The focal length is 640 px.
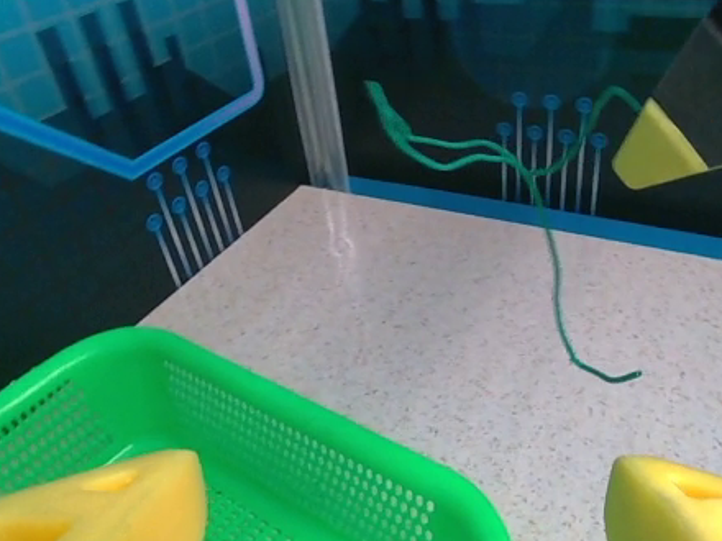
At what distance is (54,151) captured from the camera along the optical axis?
1.848 ft

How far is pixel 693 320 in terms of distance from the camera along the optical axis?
1.857ft

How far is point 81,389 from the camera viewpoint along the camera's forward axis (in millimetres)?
505

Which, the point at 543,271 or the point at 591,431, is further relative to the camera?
the point at 543,271

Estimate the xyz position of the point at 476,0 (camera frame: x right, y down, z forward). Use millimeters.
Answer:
(123, -288, 665)

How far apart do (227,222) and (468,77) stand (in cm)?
32.8

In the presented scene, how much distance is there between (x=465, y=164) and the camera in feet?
2.602

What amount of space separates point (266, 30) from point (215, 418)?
18.78 inches

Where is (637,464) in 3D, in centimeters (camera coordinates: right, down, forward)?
(3.7, 2.6, 8.3)

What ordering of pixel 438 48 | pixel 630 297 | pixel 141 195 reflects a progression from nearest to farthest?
pixel 630 297 → pixel 141 195 → pixel 438 48

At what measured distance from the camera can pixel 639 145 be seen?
250 mm

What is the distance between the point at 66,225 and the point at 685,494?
0.600m

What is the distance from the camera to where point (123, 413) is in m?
0.526

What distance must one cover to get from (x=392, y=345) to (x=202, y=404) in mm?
189

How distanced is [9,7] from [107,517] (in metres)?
0.548

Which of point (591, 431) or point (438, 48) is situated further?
point (438, 48)

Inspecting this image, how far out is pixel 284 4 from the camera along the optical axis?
75.4cm

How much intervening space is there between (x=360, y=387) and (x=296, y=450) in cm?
14.0

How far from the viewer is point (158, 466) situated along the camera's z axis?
85 millimetres

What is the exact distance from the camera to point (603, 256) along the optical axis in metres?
0.660

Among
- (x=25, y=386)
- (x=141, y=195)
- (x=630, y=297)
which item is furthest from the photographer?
(x=141, y=195)

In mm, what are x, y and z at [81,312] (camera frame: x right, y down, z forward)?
(-265, 39, 621)

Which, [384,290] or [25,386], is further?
[384,290]
